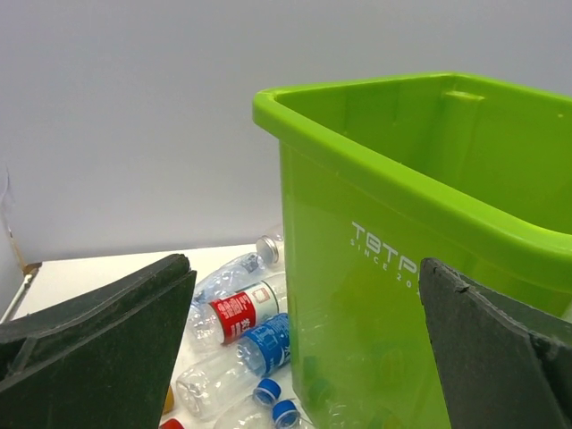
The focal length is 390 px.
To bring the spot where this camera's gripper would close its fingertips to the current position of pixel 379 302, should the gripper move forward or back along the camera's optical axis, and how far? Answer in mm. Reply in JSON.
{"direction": "forward", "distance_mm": 121}

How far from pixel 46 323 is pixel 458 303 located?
0.10 metres

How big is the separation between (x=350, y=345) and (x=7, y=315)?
59.7cm

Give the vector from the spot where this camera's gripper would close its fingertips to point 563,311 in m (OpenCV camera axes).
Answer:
(0.118, 0.025, 0.013)

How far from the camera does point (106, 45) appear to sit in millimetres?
580

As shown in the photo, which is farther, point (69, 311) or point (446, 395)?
point (446, 395)

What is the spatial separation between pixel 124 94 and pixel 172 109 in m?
0.07

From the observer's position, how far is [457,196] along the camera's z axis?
18.1cm

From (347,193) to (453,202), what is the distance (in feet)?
0.29

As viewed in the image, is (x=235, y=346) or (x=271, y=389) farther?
(x=235, y=346)

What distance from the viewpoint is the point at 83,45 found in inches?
22.68

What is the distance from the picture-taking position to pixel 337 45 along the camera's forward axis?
62.8 cm

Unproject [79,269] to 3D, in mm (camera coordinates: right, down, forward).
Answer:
(-370, 99, 721)

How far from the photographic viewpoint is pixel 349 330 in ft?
1.05

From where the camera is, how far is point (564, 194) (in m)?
0.38

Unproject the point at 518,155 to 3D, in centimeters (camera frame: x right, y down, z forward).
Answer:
(26.1, -6.6, 41.3)

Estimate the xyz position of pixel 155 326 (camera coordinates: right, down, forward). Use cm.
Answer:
(-3.9, 3.4, 11.8)

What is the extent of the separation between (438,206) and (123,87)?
1.877 feet

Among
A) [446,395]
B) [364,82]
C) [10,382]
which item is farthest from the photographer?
[364,82]

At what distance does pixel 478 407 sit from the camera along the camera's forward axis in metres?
0.09

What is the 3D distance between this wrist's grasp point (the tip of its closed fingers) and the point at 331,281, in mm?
175

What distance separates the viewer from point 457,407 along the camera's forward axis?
0.10 m

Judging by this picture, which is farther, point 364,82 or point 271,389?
point 271,389

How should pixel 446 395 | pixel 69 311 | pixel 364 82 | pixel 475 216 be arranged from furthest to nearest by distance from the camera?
1. pixel 364 82
2. pixel 475 216
3. pixel 446 395
4. pixel 69 311

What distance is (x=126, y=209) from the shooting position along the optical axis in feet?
2.36

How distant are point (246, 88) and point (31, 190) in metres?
0.40

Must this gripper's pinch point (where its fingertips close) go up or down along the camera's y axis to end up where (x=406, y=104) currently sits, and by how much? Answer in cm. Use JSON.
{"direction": "up", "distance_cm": 14.5}
